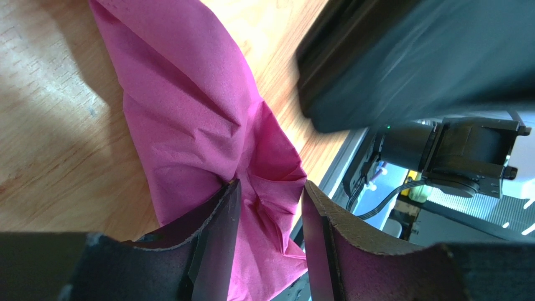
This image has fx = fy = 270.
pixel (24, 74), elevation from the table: 0.0 centimeters
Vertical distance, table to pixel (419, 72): 8.6 centimeters
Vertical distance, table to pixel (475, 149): 10.8 centimeters
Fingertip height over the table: 1.8 centimeters
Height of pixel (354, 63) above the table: 7.9 centimeters
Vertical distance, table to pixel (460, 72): 9.1 centimeters
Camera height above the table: 9.5 centimeters
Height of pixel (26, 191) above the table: 0.0 centimeters
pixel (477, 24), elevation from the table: 9.2 centimeters
